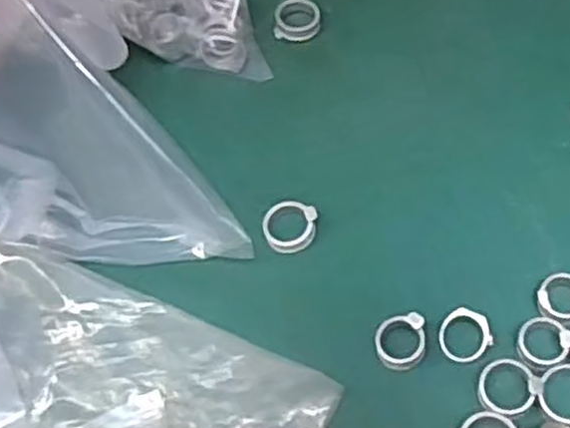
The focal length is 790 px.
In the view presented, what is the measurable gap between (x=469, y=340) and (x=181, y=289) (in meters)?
0.137

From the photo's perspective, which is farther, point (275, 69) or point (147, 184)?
point (275, 69)

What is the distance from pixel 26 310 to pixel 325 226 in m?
0.144

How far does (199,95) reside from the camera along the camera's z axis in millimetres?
437

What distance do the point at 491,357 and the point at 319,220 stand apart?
106 mm

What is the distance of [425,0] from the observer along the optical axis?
0.450 m

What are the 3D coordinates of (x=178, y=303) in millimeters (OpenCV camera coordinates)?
(-49, 42, 381)

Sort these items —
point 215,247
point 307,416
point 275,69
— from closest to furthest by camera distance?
point 307,416 < point 215,247 < point 275,69

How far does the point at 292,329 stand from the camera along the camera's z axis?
369 mm

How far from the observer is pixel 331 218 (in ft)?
1.286

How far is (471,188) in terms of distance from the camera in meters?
0.389

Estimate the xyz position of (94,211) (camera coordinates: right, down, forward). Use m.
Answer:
(-0.092, -0.002, 0.401)

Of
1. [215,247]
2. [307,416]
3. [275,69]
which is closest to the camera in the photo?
[307,416]

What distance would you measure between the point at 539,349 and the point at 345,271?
0.097 metres

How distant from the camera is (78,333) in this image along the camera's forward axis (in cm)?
38.5

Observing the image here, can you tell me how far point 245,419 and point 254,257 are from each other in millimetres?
77

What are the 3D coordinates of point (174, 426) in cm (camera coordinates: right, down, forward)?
(-4.7, 9.2, 35.8)

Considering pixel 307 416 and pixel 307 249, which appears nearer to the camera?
pixel 307 416

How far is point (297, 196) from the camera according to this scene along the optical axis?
39.8cm

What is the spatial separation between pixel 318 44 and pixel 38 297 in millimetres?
199

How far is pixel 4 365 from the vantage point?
374mm

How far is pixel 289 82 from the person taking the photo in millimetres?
439

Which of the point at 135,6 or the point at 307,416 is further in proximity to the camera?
the point at 135,6
